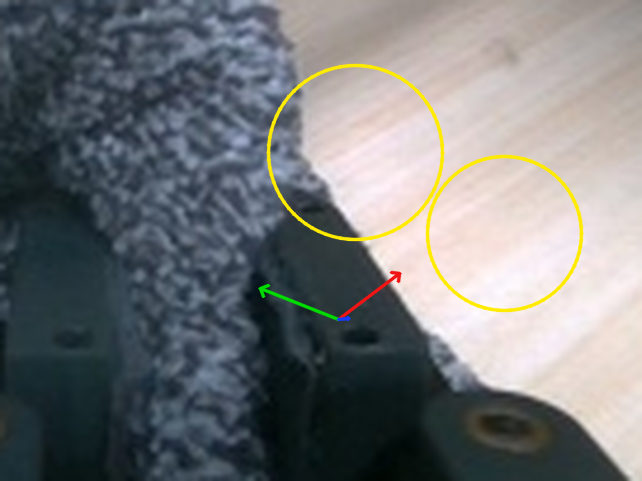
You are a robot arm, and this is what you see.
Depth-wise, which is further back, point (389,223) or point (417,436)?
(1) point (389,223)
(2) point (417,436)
(1) point (389,223)

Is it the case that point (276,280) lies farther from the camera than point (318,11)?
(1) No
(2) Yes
(1) No

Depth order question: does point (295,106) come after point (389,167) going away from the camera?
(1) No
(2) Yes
(1) No

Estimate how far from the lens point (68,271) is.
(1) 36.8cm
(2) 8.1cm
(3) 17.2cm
(2) 8.1cm

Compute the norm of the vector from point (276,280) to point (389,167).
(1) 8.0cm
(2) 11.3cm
(1) 8.0cm

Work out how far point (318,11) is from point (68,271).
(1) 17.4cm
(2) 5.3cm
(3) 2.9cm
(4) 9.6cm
(4) 9.6cm

